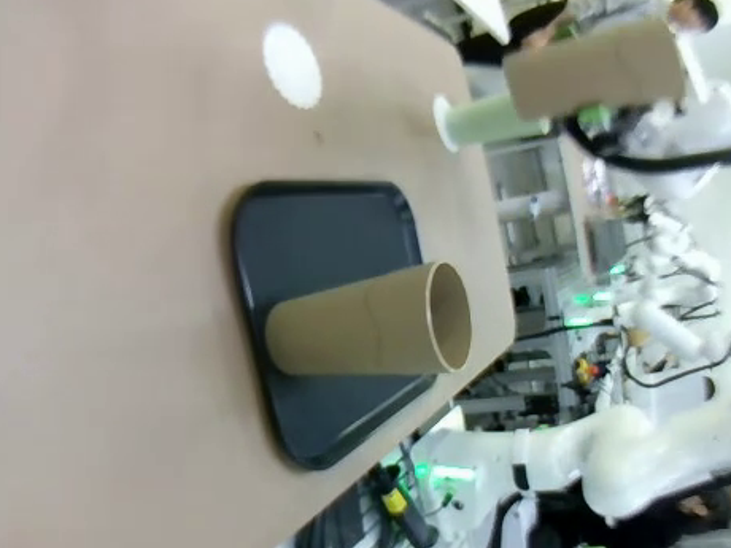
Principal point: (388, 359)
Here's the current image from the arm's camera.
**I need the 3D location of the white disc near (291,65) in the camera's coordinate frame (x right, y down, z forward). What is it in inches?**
(-4.0, -12.1, 21.5)

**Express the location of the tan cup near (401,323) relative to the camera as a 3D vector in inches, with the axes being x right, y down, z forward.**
(0.3, -1.0, 15.9)

